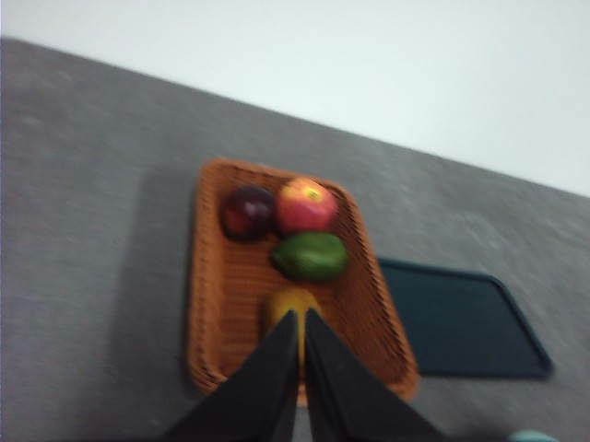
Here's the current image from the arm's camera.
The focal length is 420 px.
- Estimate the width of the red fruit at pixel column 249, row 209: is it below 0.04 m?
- no
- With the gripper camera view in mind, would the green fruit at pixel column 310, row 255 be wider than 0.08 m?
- no
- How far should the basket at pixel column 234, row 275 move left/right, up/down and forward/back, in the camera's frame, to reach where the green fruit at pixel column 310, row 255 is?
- 0.079 m right; 0.021 m up; 0.002 m back
